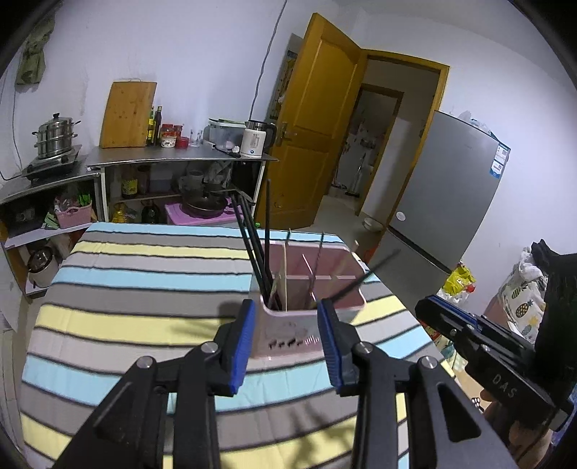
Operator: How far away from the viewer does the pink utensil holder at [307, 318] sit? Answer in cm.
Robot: 25.4
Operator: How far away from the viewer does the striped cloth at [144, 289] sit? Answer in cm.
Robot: 31.7
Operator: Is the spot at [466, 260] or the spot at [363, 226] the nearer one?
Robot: spot at [466, 260]
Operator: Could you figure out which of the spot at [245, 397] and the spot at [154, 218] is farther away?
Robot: spot at [154, 218]
